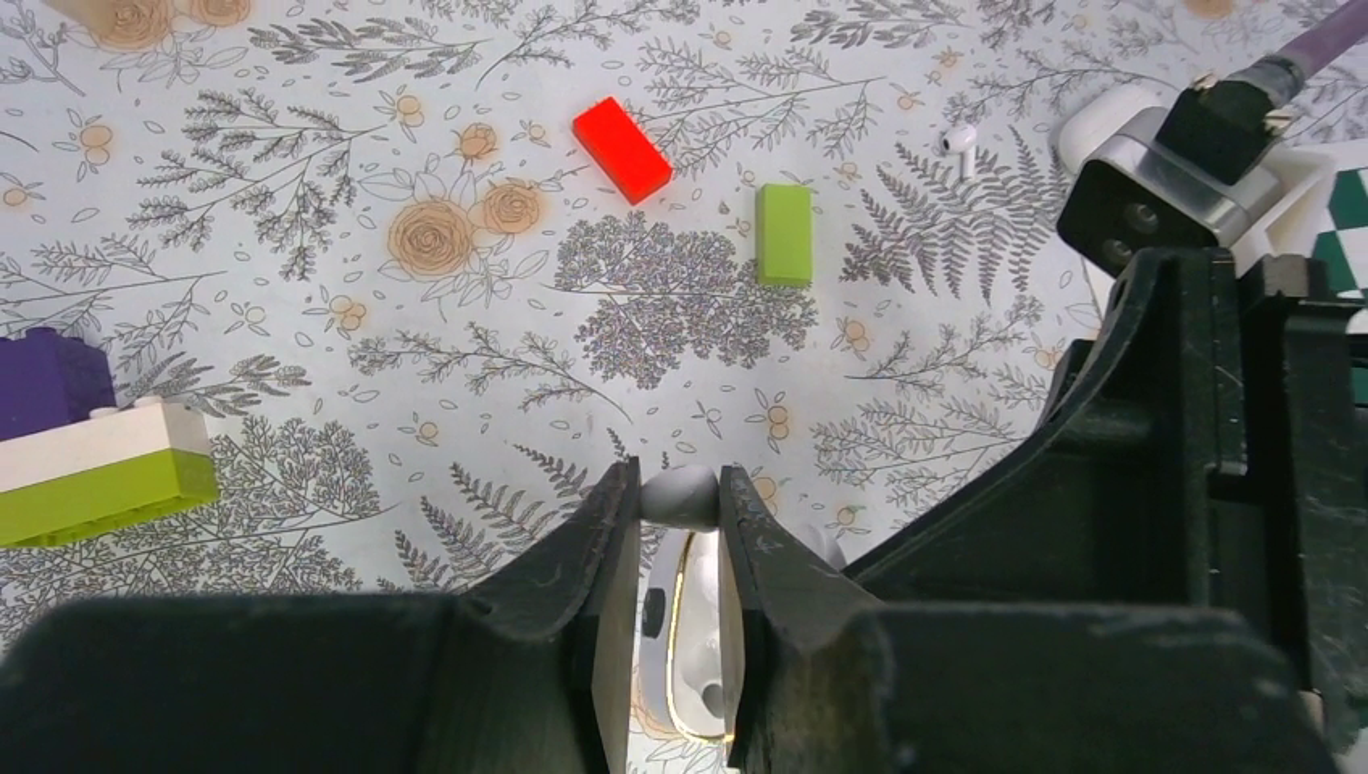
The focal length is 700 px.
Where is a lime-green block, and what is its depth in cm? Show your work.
Pixel: (786, 200)
Opposite edges: (784, 184), (784, 284)
Apparent span = 284 − 184 = 100 px
Actual span ≈ 5.3 cm
Distance from the camera = focal length × actual span / apparent span = 700 × 5.3 / 100 = 37.1 cm
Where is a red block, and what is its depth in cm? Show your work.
Pixel: (620, 145)
Opposite edges: (589, 109), (655, 190)
Apparent span = √((655 − 589)² + (190 − 109)²) = 104 px
Actual span ≈ 5.2 cm
Distance from the camera = focal length × actual span / apparent span = 700 × 5.2 / 104 = 35.0 cm
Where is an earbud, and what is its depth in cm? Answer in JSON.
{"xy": [957, 141], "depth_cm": 37.5}
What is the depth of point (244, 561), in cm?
29.2
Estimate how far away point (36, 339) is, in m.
0.27
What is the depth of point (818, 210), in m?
0.36
